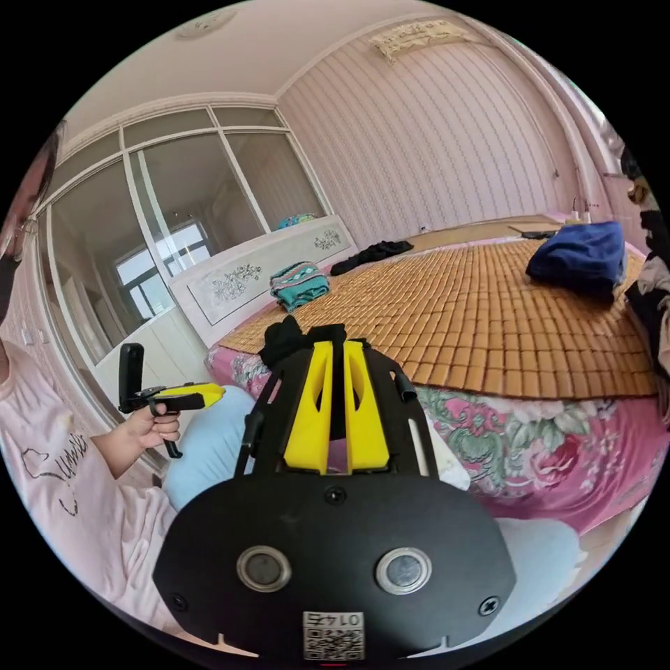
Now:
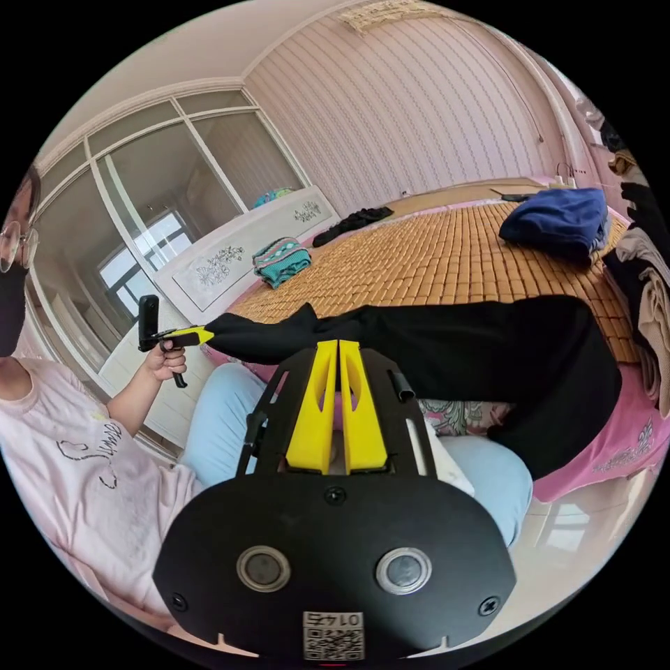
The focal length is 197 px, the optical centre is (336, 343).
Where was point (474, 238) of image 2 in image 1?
[500, 275]
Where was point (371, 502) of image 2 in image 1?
on the gripper
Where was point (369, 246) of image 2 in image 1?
[391, 278]
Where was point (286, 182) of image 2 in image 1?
[310, 209]
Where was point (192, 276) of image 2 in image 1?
[207, 288]
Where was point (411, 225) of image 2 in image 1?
[433, 260]
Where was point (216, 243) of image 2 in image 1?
[235, 259]
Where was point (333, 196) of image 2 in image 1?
[353, 227]
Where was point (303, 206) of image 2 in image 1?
[324, 234]
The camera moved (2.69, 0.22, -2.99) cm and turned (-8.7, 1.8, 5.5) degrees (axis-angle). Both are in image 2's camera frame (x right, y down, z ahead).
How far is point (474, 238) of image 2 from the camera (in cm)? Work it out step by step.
Same point in image 1: (500, 275)
Lens distortion: too large to triangulate
Depth ~ 37.3 cm
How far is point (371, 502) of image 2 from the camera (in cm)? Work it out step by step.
Same point in image 1: it moves with the camera, so can't triangulate
Depth ~ 4.2 cm
